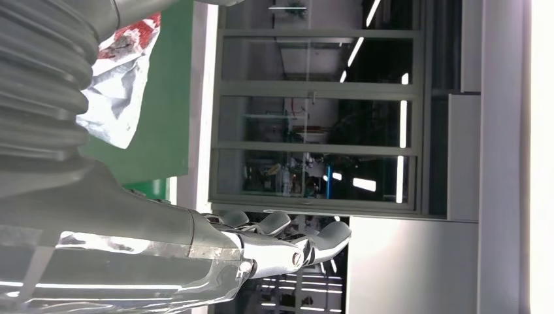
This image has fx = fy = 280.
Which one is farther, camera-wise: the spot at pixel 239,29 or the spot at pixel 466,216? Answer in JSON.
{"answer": "spot at pixel 239,29"}
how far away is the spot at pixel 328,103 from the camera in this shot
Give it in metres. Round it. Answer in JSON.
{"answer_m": 2.7}
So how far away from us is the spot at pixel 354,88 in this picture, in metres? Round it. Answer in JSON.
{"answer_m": 2.7}
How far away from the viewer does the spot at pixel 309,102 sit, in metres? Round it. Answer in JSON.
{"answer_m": 2.7}
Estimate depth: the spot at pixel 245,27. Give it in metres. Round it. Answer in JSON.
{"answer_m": 2.9}
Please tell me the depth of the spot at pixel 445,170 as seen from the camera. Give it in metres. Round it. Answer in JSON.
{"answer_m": 2.4}
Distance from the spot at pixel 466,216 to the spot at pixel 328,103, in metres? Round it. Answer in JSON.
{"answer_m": 1.5}
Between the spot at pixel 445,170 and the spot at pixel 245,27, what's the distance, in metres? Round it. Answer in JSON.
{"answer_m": 2.3}
